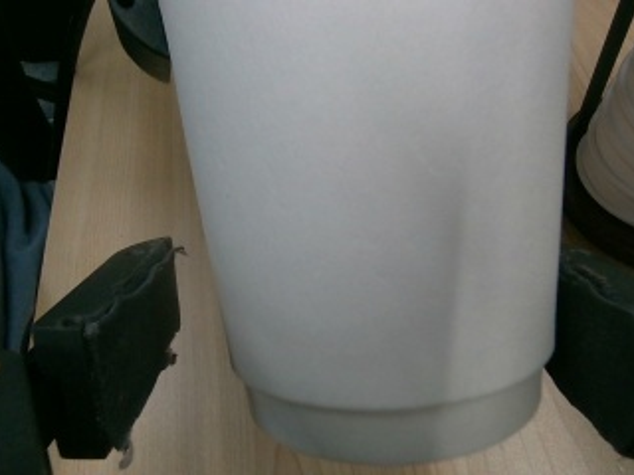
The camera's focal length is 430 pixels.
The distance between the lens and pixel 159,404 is 19.7 centimetres.
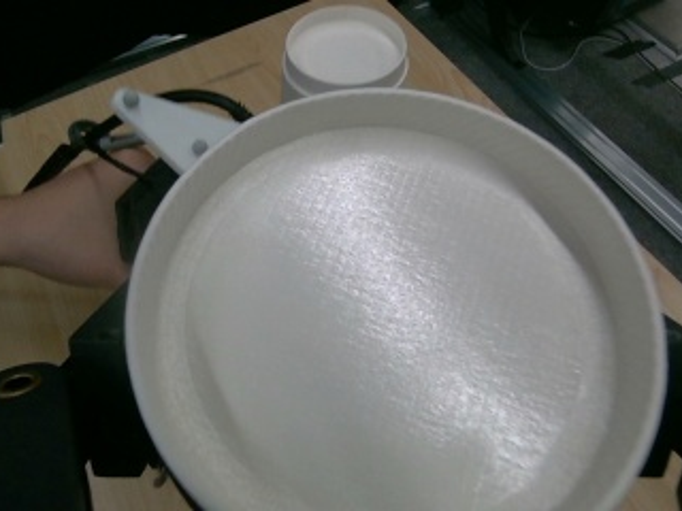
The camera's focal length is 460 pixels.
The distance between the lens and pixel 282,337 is 7.3 centimetres.
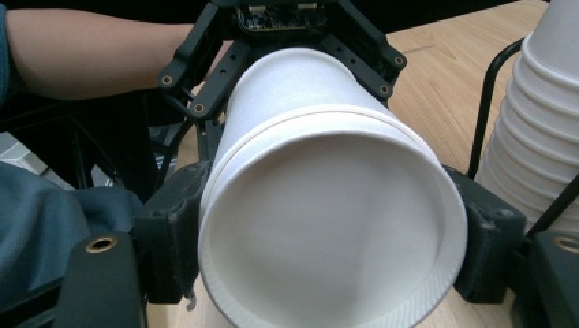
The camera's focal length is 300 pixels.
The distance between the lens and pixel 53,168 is 121.5 centimetres.
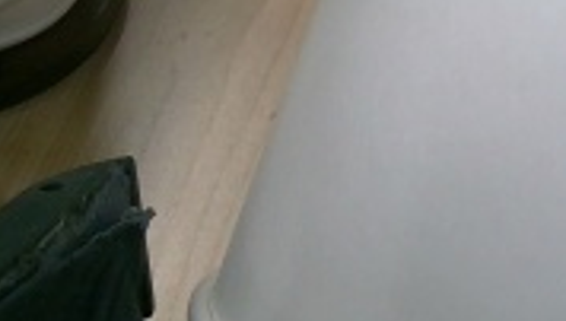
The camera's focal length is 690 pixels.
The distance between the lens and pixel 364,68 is 6.4 centimetres.
